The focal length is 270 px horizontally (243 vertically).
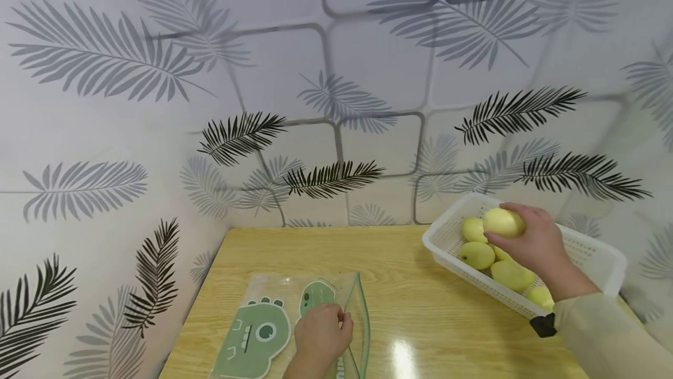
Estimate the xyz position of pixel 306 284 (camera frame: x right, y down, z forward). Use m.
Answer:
(-0.074, 0.263, 0.688)

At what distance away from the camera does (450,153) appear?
666 millimetres

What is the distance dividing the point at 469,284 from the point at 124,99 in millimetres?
857

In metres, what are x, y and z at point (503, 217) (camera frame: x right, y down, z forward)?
(0.317, 0.057, 0.513)

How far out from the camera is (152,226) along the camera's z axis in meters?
0.587

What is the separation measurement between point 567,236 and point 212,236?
916 millimetres

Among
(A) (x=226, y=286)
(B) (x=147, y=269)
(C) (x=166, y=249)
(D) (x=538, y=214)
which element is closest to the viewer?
(D) (x=538, y=214)

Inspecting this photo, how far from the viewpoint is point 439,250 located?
0.625 metres

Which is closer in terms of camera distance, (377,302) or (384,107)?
(384,107)

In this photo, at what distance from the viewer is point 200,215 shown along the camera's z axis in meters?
0.734

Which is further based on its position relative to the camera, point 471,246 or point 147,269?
point 471,246

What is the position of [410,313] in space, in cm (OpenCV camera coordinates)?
(17.2, 31.4, 62.2)

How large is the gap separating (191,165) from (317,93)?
37.3 cm

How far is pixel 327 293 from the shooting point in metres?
0.631

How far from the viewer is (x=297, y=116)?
590 millimetres

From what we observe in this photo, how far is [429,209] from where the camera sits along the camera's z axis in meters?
0.799

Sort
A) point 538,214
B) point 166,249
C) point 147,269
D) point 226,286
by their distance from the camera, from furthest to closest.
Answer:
point 226,286, point 166,249, point 147,269, point 538,214

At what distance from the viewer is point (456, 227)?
74.1 cm

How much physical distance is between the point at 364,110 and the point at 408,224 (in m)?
0.421

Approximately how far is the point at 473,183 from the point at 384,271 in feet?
1.156

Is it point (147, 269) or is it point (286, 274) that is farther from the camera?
point (286, 274)

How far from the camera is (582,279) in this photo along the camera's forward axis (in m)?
0.383

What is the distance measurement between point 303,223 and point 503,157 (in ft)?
1.912
